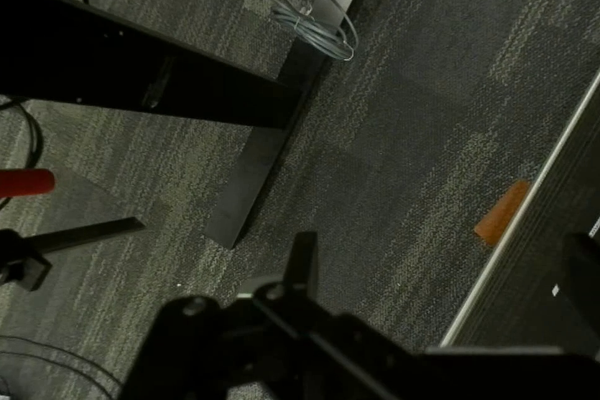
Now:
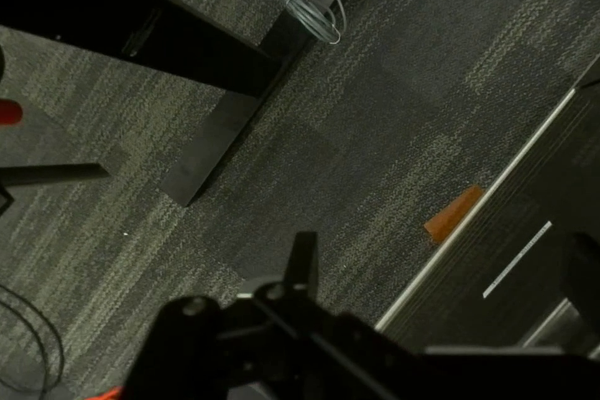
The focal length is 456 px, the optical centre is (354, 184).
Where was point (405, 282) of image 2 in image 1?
[464, 291]
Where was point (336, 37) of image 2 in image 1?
[349, 53]
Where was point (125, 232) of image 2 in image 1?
[178, 284]
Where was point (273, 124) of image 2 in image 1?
[304, 152]
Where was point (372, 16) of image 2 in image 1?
[384, 28]
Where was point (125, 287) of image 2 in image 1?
hidden
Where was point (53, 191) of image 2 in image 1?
[106, 254]
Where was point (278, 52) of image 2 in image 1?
[297, 81]
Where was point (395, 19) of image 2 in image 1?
[407, 27]
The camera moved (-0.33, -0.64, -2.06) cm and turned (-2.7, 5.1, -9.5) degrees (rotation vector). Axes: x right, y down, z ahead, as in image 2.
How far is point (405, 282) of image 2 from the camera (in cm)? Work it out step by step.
Match in image 1: (464, 291)
Lens distortion: small
With the camera's turn undone = (464, 291) rotated by (2.7, -5.1, 9.5) degrees = (404, 280)
Parallax in y = 280 − 282 = -2 px, too small to triangulate
Estimated depth ≈ 92.6 cm
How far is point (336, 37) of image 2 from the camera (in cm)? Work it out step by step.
Match in image 1: (349, 53)
Lens distortion: small
With the camera's turn undone = (349, 53) rotated by (2.7, -5.1, 9.5) degrees = (332, 27)
Parallax in y = 27 − 37 = -10 px
Pixels from centre = 27 − 184 = -157 px
Depth = (focal length × move down − pixels from centre × move ahead) ÷ parallax = (456 × (-0.64) − (-157) × (-2.06)) ÷ (-10) = (-291.84 − 323.42) ÷ (-10) = -615.26 ÷ (-10) = 61.5 cm
